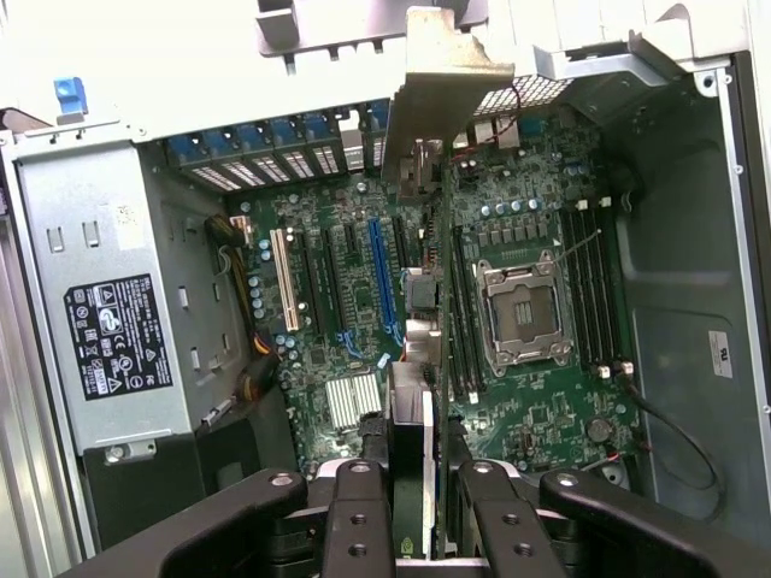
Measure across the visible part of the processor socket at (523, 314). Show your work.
Real size ≈ 8.1 cm
Edge pixels: (516, 267), (530, 360)
Size in the image = √((530 - 516)² + (360 - 267)²) = 94 px
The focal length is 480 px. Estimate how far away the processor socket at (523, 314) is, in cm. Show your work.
Distance from the camera = focal length · real size / size in the image = 480 · 8.1 / 94 = 41.4 cm
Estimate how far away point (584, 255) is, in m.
0.406
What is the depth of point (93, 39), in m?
0.412
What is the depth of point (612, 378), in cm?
41.1
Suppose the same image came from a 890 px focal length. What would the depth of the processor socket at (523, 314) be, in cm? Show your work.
Distance from the camera = focal length · real size / size in the image = 890 · 8.1 / 94 = 76.7 cm
